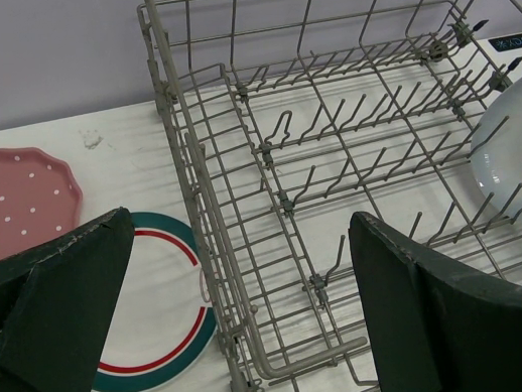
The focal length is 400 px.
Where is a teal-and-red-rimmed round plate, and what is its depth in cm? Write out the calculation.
Position in the image: (163, 323)
Edges: (146, 389), (184, 223)
Size in pixels = √((184 − 146)² + (389 − 223)²) = 170 px
Physical size ≈ 18.5 cm
Distance = focal length × physical size ÷ size in pixels = 400 × 18.5 ÷ 170 = 43.5 cm
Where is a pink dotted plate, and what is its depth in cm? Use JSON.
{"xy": [9, 201], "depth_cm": 49.3}
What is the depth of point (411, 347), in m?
0.091
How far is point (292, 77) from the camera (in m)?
0.630
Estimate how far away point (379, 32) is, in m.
0.639
